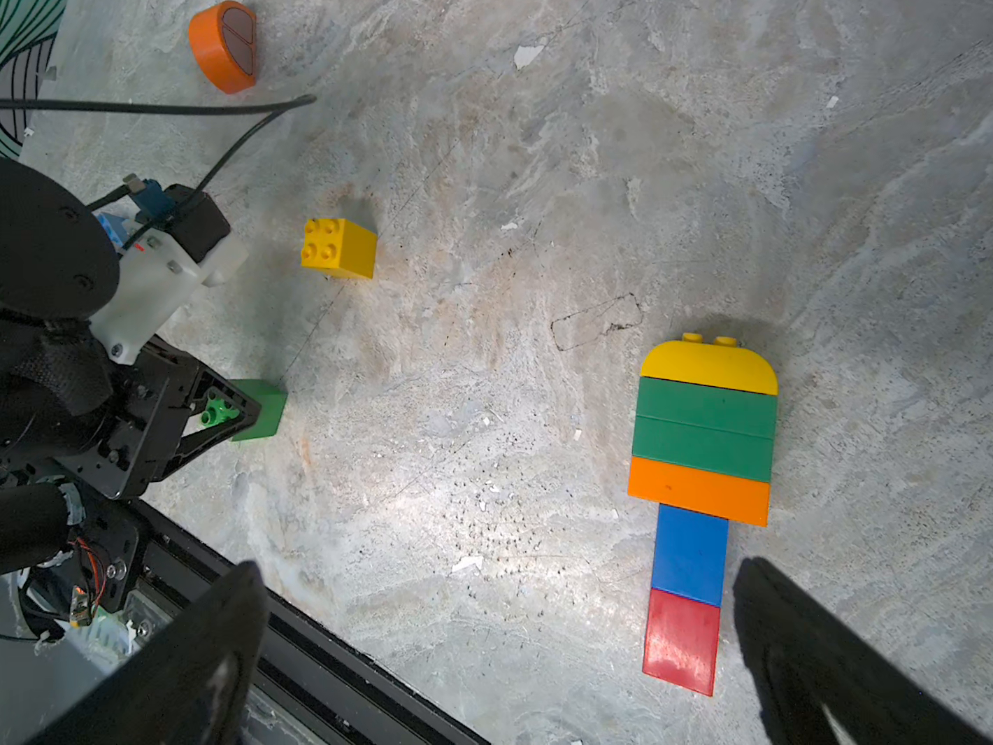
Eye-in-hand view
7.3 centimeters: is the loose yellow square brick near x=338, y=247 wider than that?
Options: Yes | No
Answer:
No
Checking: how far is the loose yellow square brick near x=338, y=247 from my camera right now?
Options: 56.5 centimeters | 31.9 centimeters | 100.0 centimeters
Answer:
31.9 centimeters
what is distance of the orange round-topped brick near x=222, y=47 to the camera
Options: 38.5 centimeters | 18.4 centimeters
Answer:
38.5 centimeters
